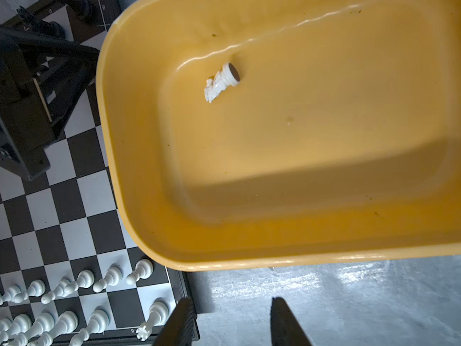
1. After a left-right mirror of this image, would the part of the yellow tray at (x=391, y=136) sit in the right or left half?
Left
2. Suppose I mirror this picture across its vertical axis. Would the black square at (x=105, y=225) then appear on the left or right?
Right
